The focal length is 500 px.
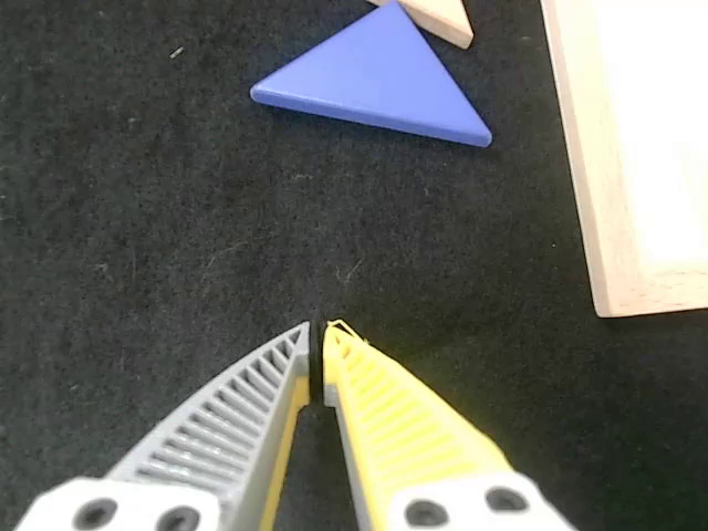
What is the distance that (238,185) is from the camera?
0.469ft

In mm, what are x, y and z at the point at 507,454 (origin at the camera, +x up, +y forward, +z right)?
(-51, 132, 43)

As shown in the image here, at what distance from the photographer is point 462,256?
0.138m

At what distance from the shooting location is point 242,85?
0.146 m

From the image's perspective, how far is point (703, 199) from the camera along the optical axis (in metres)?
0.136

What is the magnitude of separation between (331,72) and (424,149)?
0.033m

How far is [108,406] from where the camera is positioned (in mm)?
137

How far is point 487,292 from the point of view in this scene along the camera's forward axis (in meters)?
0.137

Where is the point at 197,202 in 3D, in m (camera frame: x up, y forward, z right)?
(0.016, 0.143, -0.041)

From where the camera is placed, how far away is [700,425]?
131 millimetres

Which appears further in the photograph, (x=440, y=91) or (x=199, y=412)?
(x=440, y=91)

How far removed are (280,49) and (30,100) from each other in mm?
75

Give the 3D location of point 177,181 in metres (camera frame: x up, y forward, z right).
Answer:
(0.022, 0.144, -0.047)

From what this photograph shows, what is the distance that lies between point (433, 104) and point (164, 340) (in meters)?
0.097

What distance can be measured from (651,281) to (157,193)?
0.136 meters

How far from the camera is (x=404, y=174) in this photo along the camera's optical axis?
0.142m

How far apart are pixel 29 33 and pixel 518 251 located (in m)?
0.157

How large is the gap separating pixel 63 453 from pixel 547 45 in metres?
0.175

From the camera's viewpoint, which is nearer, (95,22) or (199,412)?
(199,412)

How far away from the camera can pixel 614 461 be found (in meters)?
0.131
